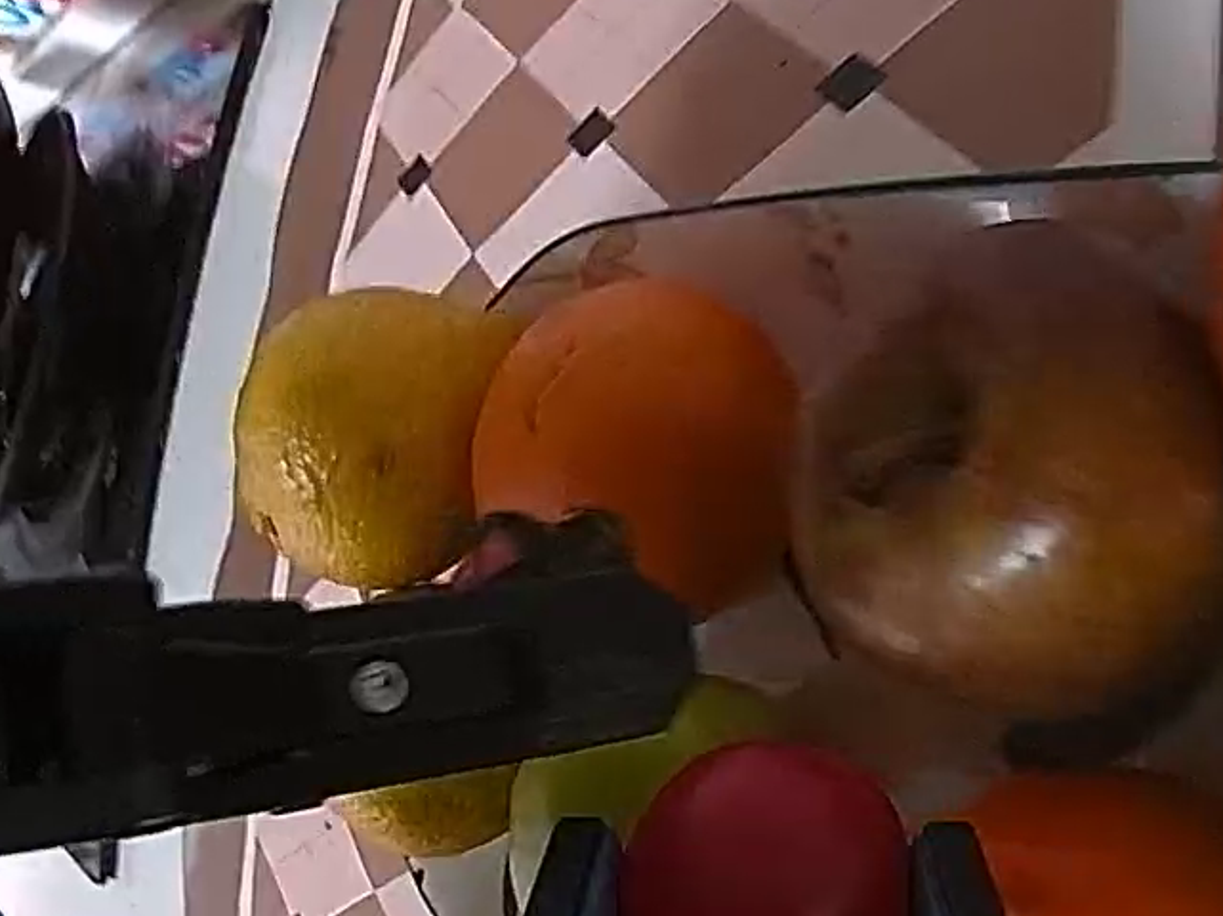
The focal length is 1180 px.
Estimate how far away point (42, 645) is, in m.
0.07
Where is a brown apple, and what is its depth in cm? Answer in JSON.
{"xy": [1027, 502], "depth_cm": 12.7}
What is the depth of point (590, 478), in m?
0.19
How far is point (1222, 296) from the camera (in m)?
0.11
